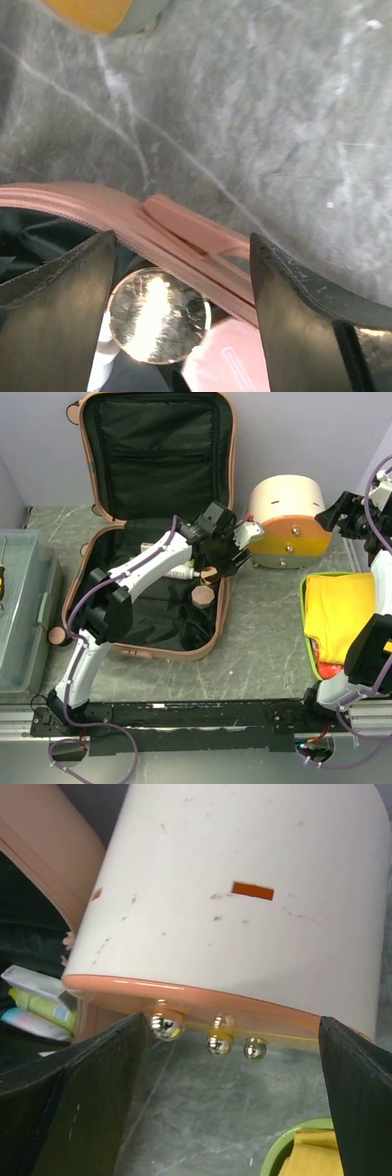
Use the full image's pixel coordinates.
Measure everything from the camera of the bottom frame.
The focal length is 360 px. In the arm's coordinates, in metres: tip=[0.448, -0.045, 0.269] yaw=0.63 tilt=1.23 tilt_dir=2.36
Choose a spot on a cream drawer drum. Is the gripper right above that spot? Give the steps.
Cream drawer drum: pixel (243, 906)
Where the gripper would land: (340, 1069)
Offset right in the image ≈ -0.002 m
Offset up in the image ≈ 0.065 m
Image right, in the arm's axes = (cos(yaw), sin(yaw)) = (cos(0.63), sin(0.63)) = (0.808, 0.589)
Image up, in the arm's axes = (-sin(yaw), cos(yaw)) = (-0.589, 0.808)
Move = offset right × image right + offset up × image up = -0.002 × (0.808, 0.589) + 0.065 × (-0.589, 0.808) = (-0.040, 0.051) m
Target = tip + move = (0.448, -0.045) + (-0.040, 0.051) = (0.408, 0.006) m
Distance to move = √((-0.040)² + 0.051²) = 0.065 m
Lined up (within 0.02 m)? 0.065 ≥ 0.02, so no
